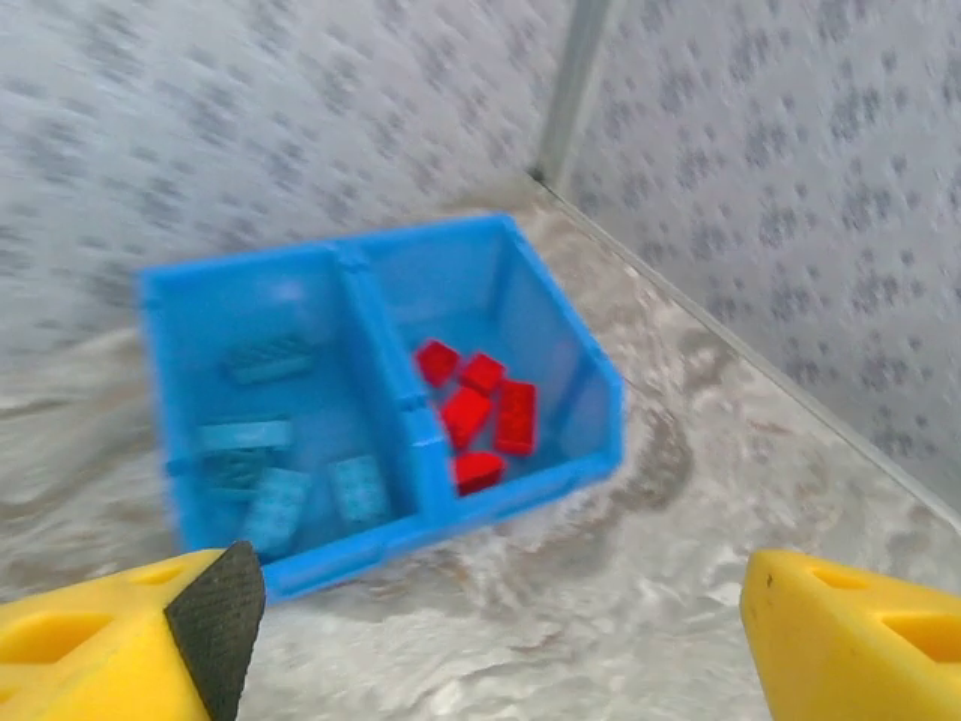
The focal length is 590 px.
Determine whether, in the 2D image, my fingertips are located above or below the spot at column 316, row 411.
below

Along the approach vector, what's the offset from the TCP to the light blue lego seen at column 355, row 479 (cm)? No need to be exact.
29 cm

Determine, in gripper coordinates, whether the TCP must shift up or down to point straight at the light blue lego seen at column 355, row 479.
down

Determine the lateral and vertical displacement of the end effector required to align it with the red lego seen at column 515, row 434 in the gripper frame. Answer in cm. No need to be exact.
right: 2 cm, down: 20 cm

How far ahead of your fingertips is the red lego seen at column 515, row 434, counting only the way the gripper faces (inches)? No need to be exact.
14 in

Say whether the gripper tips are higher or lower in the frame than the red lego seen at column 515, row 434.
lower

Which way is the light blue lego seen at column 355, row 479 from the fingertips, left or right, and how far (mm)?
left: 105 mm

